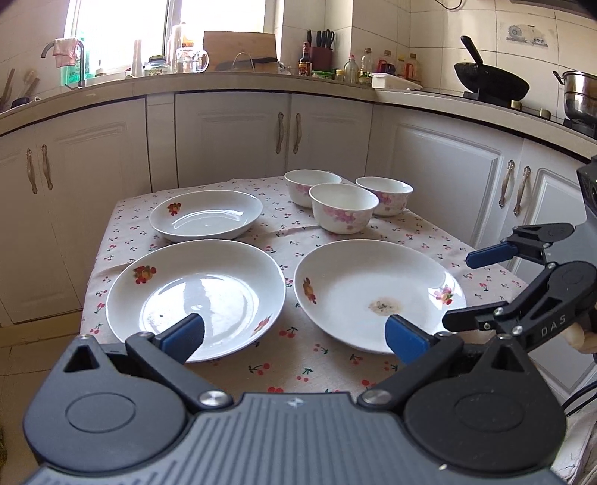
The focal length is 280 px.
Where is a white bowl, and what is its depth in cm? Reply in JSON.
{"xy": [349, 201], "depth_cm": 46.3}
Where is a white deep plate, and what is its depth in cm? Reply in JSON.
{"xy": [214, 214], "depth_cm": 46.8}
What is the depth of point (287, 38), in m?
1.115
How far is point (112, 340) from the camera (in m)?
0.212
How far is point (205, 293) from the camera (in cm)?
28.5
